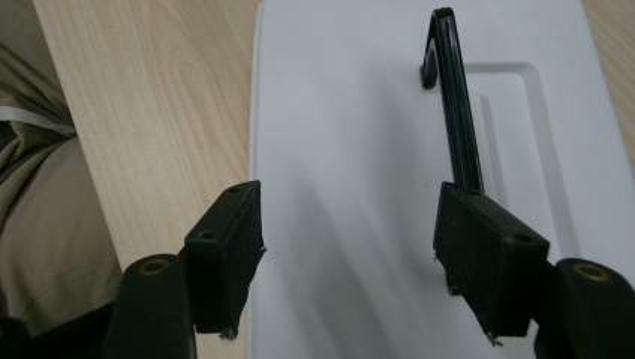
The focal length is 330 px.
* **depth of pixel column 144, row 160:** 0.18 m
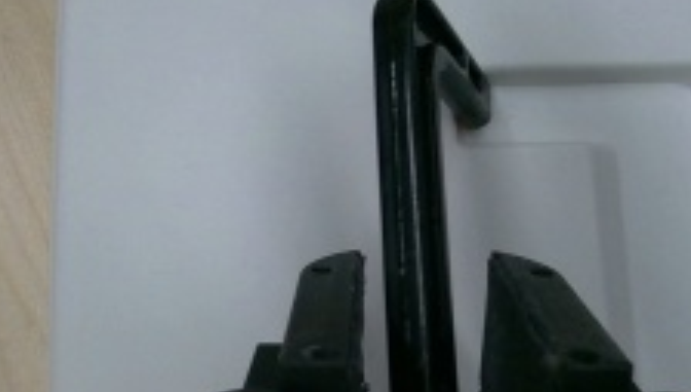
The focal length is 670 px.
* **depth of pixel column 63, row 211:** 0.14 m
